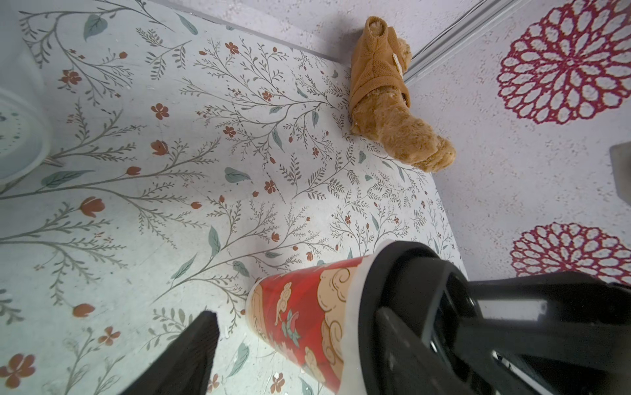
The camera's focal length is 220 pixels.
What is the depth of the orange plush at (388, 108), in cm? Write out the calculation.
Real size ≈ 24.9 cm
Opposite edges: (358, 40), (414, 166)
Size in pixels = √((414 − 358)² + (166 − 40)²) = 138 px
Distance = focal length × real size / size in pixels = 220 × 24.9 / 138 = 39.7 cm
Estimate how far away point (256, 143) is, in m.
0.266
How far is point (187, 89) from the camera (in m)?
0.234
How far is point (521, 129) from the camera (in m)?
0.485
